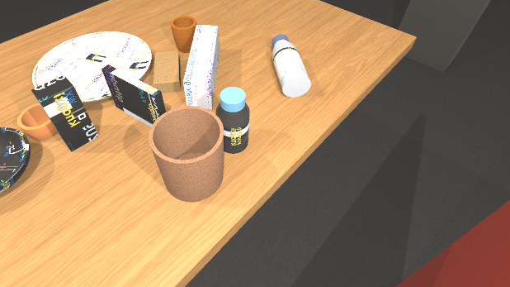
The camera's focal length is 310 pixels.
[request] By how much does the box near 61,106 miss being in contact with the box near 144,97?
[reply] ~5 cm.
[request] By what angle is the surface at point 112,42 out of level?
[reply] ~20°.
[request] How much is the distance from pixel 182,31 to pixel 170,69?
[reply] ~7 cm.
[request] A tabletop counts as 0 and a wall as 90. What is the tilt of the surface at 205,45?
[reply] ~0°.
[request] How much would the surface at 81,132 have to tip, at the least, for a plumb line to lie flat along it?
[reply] ~0°.
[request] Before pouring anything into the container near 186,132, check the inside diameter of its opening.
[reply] ~7 cm.
